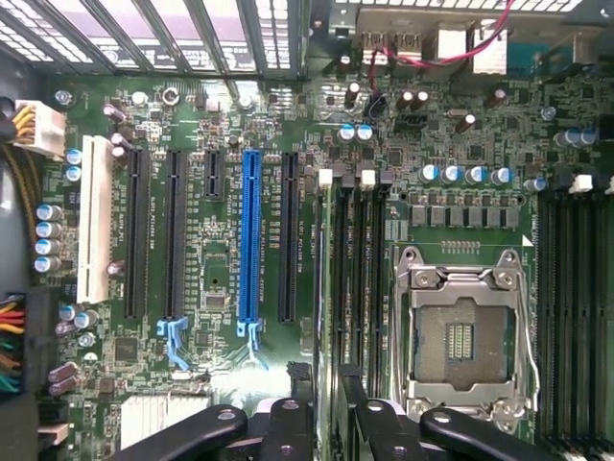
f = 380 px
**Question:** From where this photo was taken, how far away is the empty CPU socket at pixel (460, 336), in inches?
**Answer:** 8.2 in

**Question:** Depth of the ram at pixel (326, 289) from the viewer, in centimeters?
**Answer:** 20.6 cm

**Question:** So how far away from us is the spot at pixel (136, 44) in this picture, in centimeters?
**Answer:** 17.9 cm

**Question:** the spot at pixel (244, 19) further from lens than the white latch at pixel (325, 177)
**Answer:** Nope

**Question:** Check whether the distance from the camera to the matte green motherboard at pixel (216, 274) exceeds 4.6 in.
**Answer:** Yep

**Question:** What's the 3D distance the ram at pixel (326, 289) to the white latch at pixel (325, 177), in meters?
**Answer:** 0.060 m

